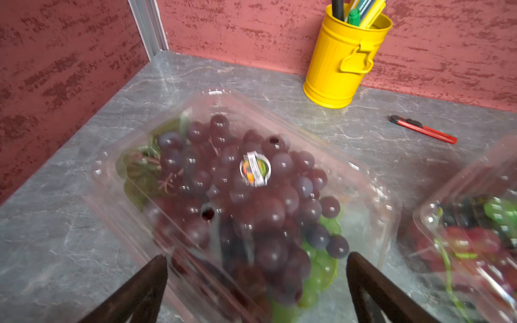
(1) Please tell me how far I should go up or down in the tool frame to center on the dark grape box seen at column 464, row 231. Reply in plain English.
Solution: For the arm to point straight at the dark grape box seen at column 464, row 231, its up/down shift in the gripper's own frame is 1.1 in down.
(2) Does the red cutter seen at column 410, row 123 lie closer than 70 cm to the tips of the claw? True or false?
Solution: true
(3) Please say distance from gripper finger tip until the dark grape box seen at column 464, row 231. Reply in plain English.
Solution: The separation between the fingertips and the dark grape box seen at column 464, row 231 measures 7.0 in.
